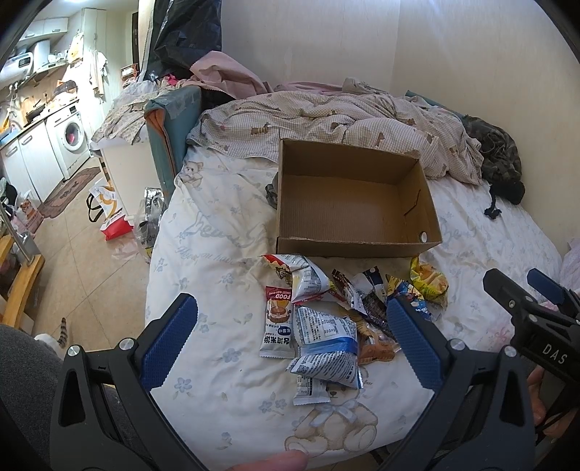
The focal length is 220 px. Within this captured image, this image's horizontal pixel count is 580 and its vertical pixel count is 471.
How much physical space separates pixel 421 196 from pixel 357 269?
0.193m

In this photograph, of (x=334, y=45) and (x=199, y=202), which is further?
(x=334, y=45)

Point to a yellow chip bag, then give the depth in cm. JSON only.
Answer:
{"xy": [428, 281], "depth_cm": 28.8}

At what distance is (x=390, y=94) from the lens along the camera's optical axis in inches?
60.04

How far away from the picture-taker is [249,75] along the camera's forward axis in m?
0.944

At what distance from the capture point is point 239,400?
0.204 meters

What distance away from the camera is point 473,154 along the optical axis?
63.1cm

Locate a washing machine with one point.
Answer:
(71, 141)

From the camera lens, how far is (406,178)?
430mm

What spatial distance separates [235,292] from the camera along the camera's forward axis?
0.320m

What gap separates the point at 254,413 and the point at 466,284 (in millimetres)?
431

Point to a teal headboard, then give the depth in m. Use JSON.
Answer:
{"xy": [170, 138], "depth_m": 0.501}

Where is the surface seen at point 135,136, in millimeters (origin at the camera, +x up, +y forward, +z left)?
(351, 616, 573)

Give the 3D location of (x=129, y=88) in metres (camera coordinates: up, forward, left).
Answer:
(0.632, 0.627, 0.709)

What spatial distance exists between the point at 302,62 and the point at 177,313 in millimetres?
1811

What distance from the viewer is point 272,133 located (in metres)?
0.700

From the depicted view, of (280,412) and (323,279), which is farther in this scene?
(323,279)

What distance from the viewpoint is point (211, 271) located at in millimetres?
341

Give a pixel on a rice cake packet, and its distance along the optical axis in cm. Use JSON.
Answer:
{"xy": [278, 322], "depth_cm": 27.6}

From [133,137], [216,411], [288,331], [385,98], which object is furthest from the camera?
[385,98]

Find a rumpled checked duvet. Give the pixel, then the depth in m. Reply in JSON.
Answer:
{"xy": [326, 116], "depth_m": 0.707}

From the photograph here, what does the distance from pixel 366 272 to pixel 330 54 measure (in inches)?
67.54
